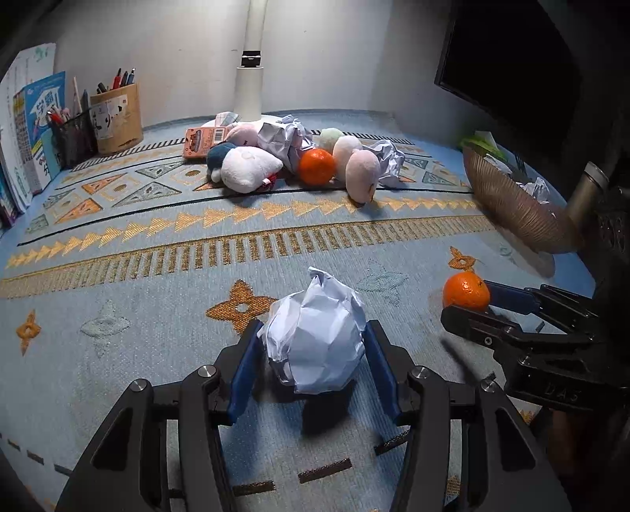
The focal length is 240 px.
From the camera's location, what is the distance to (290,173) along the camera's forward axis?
0.266m

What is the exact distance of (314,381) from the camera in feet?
0.286

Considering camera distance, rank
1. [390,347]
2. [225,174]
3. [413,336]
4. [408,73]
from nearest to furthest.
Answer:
1. [390,347]
2. [413,336]
3. [225,174]
4. [408,73]

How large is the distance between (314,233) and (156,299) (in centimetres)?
13.2

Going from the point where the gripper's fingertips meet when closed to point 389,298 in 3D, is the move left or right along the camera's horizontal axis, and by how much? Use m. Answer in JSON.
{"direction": "right", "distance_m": 0.055}

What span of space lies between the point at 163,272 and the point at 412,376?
0.165 metres

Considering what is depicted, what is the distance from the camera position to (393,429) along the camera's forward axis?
0.101 meters

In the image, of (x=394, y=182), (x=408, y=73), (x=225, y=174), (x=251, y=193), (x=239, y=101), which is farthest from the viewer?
(x=408, y=73)

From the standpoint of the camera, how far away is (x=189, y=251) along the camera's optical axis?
0.550ft

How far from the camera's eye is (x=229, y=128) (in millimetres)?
260

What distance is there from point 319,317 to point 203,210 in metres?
0.164

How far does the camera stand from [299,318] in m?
0.090

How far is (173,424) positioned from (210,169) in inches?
9.25

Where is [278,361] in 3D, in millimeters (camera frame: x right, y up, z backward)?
(-13, -38, -88)

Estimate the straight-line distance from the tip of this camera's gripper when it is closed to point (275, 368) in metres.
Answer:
0.042

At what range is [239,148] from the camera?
0.216 metres

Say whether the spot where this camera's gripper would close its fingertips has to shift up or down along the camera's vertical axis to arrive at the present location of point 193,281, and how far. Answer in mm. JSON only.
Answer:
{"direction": "up", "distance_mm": 22}

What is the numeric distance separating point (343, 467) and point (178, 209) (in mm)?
236

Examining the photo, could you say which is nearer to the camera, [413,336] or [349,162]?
[413,336]

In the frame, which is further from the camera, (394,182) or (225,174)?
(394,182)

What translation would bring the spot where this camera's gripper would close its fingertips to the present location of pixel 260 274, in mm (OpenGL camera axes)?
(-35, 27, -32)

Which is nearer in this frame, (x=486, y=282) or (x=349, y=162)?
(x=486, y=282)

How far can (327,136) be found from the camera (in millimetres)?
253

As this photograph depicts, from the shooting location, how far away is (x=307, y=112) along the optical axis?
443 millimetres

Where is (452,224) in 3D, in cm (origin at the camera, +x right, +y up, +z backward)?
(16.4, 4.5, -24.8)

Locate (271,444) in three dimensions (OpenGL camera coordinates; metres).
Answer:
(-0.020, -0.088, -0.092)

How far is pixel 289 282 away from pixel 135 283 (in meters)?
0.114
